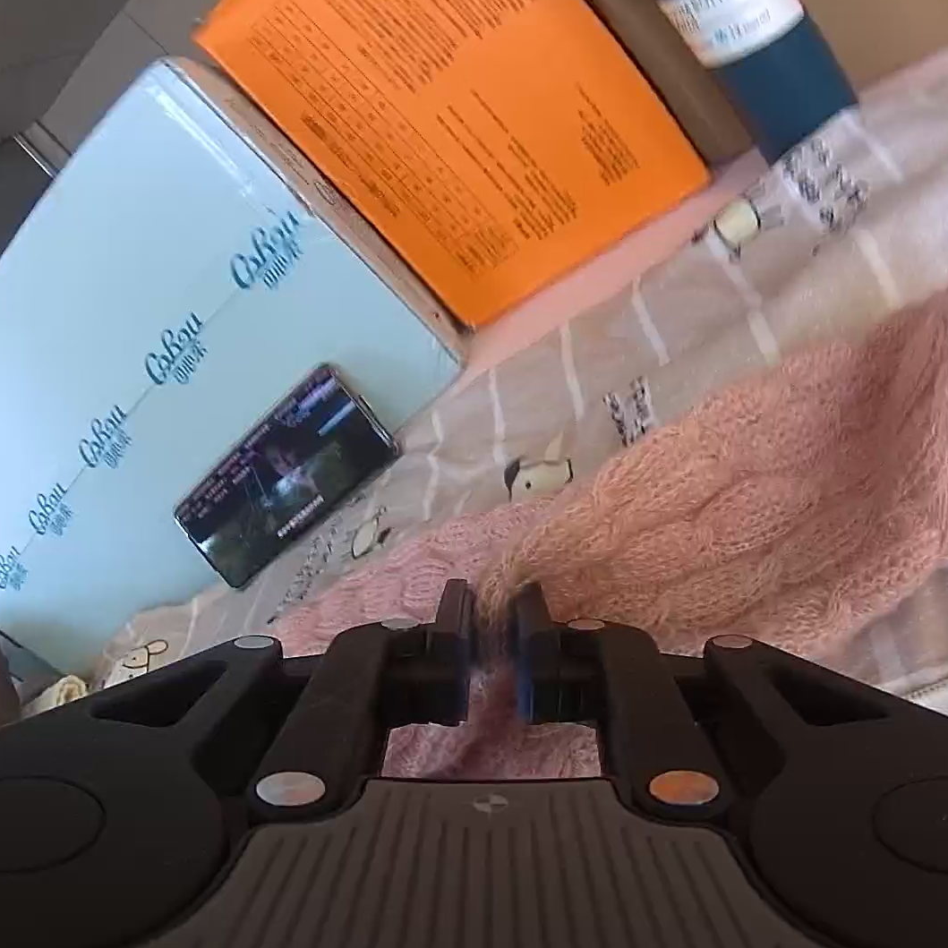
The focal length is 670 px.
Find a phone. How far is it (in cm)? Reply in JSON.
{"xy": [320, 442], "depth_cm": 40.0}
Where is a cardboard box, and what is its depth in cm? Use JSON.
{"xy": [405, 34], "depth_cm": 33.4}
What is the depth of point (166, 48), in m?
3.15
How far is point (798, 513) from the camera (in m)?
0.13
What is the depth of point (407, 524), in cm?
32.9
